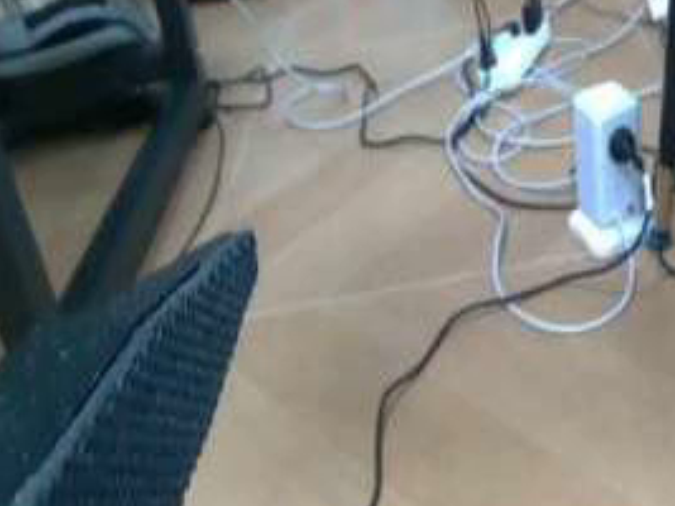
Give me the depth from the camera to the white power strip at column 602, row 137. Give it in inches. Roughly 40.6 inches.
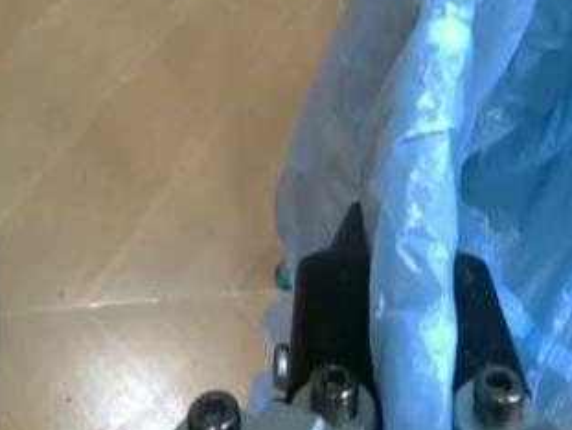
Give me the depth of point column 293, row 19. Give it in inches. Roughly 37.7 inches.
